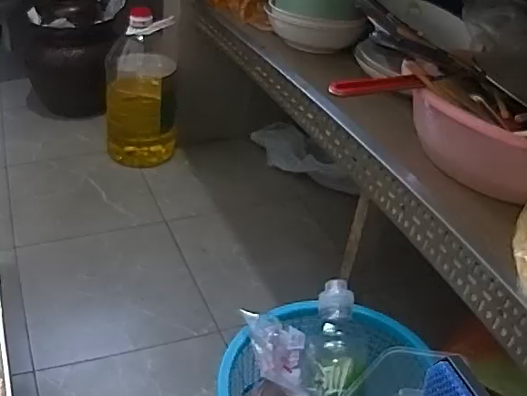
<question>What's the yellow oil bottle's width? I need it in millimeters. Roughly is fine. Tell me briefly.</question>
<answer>For the yellow oil bottle, the width is 146mm.</answer>
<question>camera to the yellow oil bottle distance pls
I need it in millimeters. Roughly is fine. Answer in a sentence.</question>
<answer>From where the picture was taken, the yellow oil bottle is about 1121mm away.</answer>
